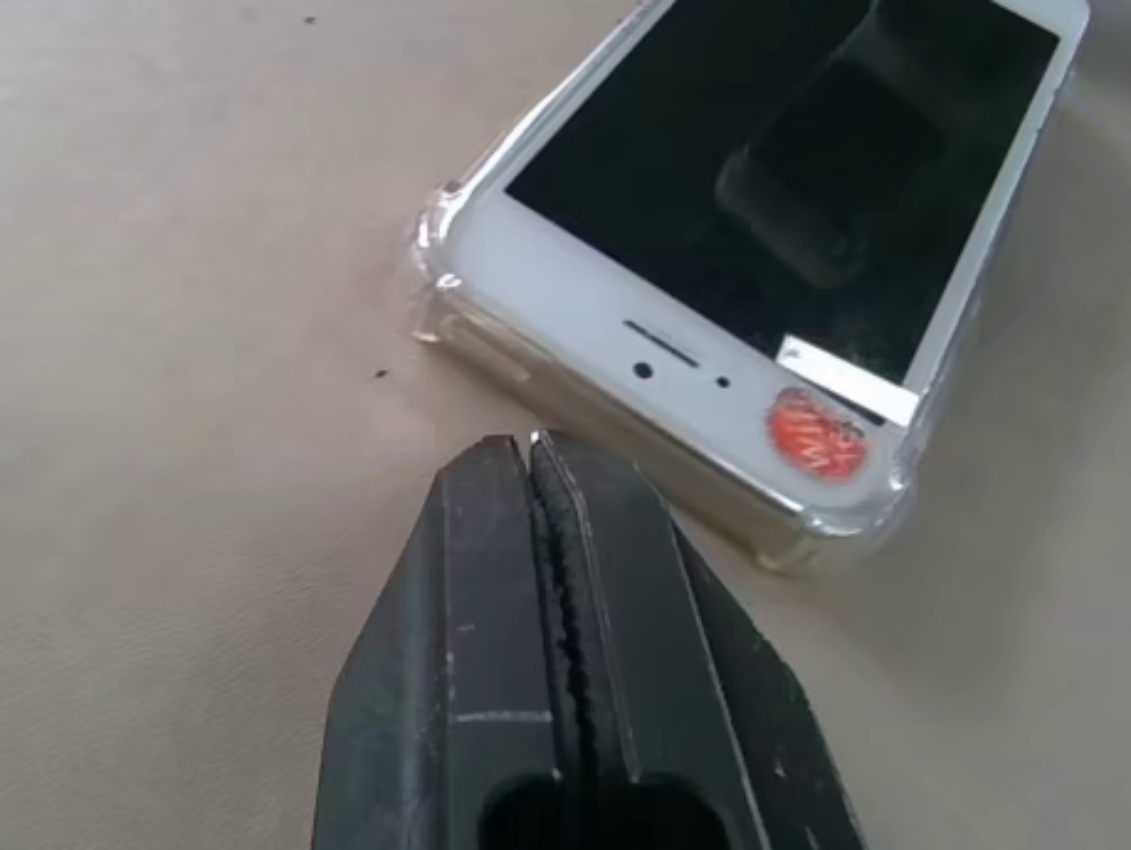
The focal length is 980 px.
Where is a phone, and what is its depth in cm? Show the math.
Pixel: (722, 248)
Endpoints: (591, 56), (971, 310)
Apparent size = √((971 - 591)² + (310 - 56)²) = 457 px
Actual size ≈ 5.8 cm
Distance from the camera = focal length × actual size / apparent size = 980 × 5.8 / 457 = 12.4 cm
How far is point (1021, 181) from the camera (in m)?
0.133
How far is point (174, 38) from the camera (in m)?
0.130
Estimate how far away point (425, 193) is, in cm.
12.6
